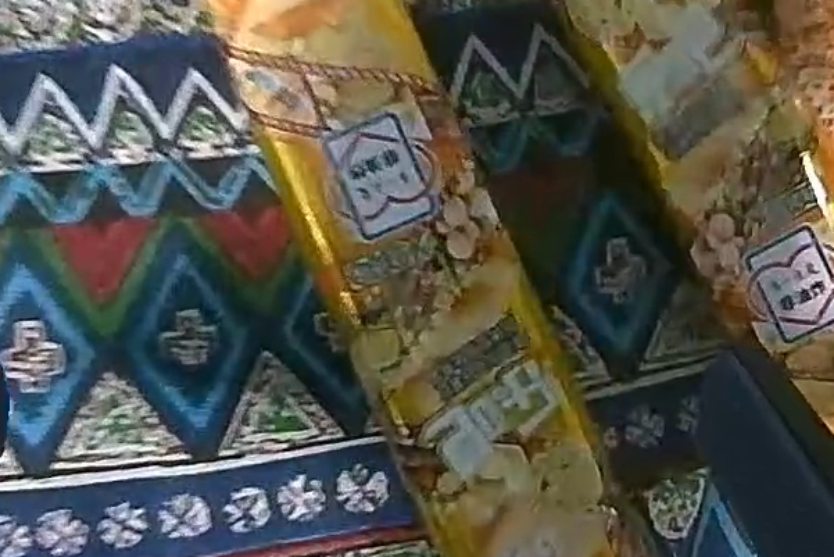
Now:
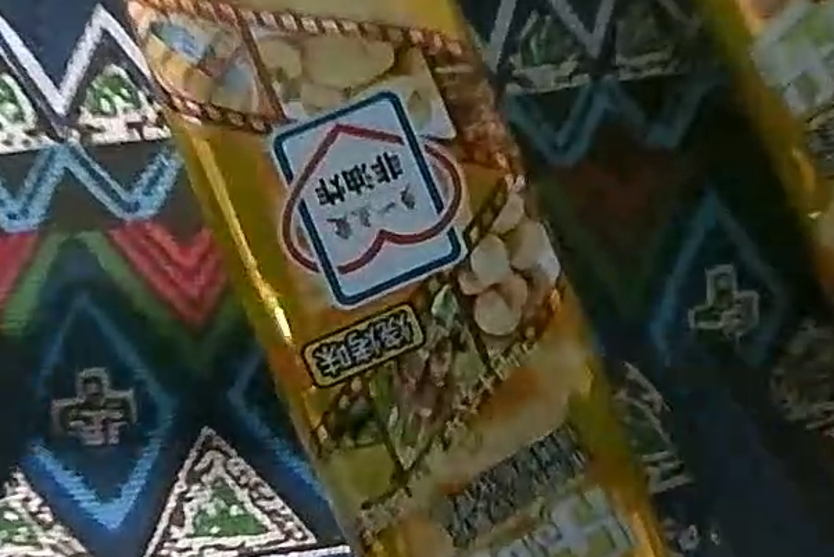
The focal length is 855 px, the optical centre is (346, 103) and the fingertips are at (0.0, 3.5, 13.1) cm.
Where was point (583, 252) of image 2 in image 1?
[520, 229]
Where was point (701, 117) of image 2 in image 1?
[596, 138]
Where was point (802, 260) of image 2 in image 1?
[664, 223]
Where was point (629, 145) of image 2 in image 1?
[547, 157]
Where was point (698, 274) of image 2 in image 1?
[601, 244]
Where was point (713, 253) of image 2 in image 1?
[611, 231]
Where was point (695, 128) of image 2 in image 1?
[592, 145]
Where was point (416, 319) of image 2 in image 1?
[411, 249]
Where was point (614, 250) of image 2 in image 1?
[541, 227]
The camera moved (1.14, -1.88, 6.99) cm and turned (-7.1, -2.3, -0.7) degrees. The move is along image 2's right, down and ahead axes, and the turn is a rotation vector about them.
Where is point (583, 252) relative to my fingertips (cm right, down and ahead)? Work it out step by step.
Match in image 1: (520, 229)
Lens distortion: small
Corrected for the turn = (520, 229) rotated by (7.1, 2.3, 0.7) degrees = (553, 125)
Disparity in y = 125 - 252 = -127 px
Pixels from centre = 125 - 103 = 22 px
Depth = (focal length · move down - pixels from centre · move ahead) / disparity = (855 · (-1.88) - 22 · 6.99) / (-127) = (-1607.4 - 153.78) / (-127) = -1761.18 / (-127) = 13.9 cm
Right of the camera ≈ 4.0 cm
Down from the camera ≈ 2.5 cm
Offset = (right, down, depth) - fingertips = (4.0, 2.5, 13.9) - (0.0, 3.5, 13.1) = (4.0, -1.0, 0.8) cm
Is that point where the fingertips would close? maybe
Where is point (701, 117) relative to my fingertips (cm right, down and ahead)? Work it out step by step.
Match in image 1: (596, 138)
Lens distortion: large, but it mostly cancels out here
Corrected for the turn = (596, 138) rotated by (7.1, 2.3, 0.7) degrees = (635, 35)
Disparity in y = 35 - 117 = -82 px
Pixels from centre = 35 - 103 = -68 px
Depth = (focal length · move down - pixels from centre · move ahead) / disparity = (855 · (-1.88) - (-68) · 6.99) / (-82) = (-1607.4 - (-475.32)) / (-82) = -1132.08 / (-82) = 13.8 cm
Right of the camera ≈ 6.2 cm
Down from the camera ≈ 0.2 cm
Offset = (right, down, depth) - fingertips = (6.2, 0.2, 13.8) - (0.0, 3.5, 13.1) = (6.2, -3.3, 0.7) cm
Is that point where the fingertips would close? no
